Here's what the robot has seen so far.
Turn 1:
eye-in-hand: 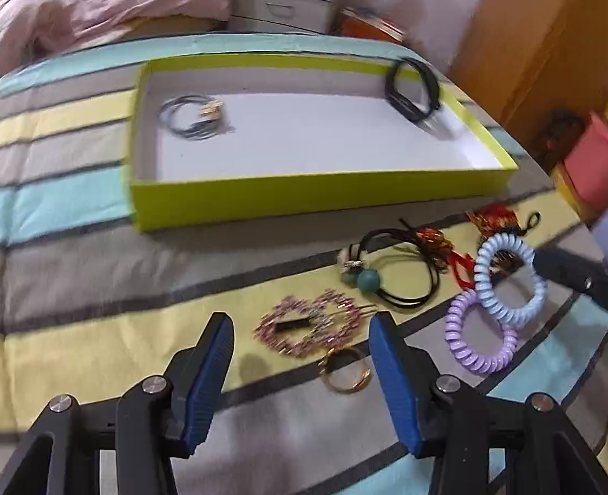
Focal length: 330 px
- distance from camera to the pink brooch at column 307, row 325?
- Roughly 15.3 cm
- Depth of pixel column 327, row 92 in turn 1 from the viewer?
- Roughly 28.2 cm
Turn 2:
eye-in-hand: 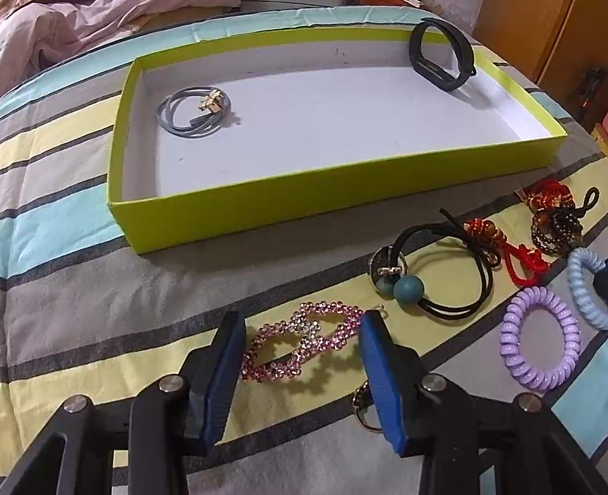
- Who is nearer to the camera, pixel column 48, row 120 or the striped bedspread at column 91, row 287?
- The striped bedspread at column 91, row 287
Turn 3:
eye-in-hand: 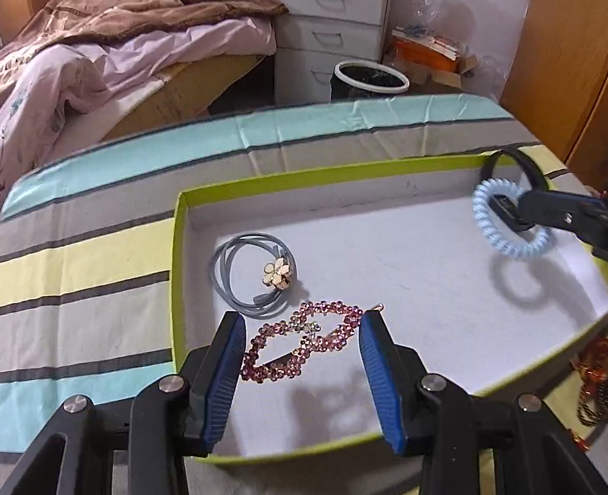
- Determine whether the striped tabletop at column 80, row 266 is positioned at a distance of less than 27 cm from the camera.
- Yes
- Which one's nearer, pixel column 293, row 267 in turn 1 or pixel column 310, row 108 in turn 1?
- Pixel column 293, row 267 in turn 1
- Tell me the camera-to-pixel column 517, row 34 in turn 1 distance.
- Roughly 73.6 cm
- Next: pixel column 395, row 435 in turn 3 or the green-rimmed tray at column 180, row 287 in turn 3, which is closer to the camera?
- Pixel column 395, row 435 in turn 3
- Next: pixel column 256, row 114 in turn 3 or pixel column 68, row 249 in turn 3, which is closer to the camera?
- Pixel column 68, row 249 in turn 3
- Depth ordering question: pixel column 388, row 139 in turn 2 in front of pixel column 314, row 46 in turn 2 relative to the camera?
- Yes
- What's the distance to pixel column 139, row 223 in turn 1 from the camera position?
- Roughly 15.5 cm
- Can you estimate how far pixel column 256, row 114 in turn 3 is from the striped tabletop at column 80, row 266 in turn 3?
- Roughly 20.6 cm
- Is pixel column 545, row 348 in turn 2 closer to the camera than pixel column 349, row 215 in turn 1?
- Yes
